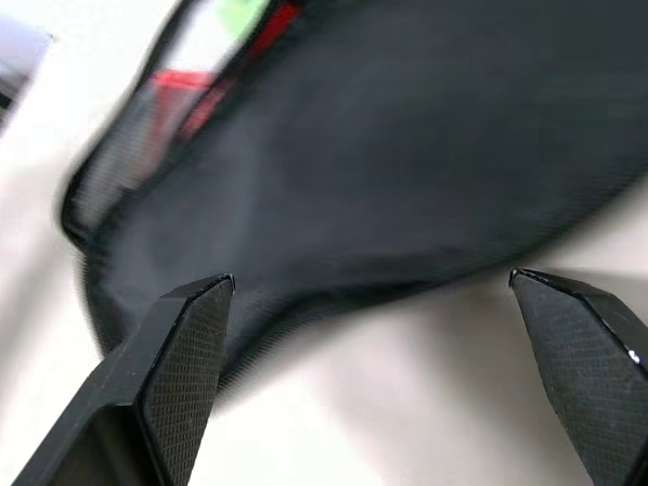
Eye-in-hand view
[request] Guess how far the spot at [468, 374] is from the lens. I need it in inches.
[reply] around 4in
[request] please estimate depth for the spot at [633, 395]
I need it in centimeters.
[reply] around 6cm
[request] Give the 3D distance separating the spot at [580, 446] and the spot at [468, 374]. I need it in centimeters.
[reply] around 3cm
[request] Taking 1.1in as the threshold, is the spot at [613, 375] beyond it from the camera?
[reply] yes
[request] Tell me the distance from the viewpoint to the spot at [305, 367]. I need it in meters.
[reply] around 0.13m
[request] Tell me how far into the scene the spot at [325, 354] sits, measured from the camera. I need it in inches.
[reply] around 5in
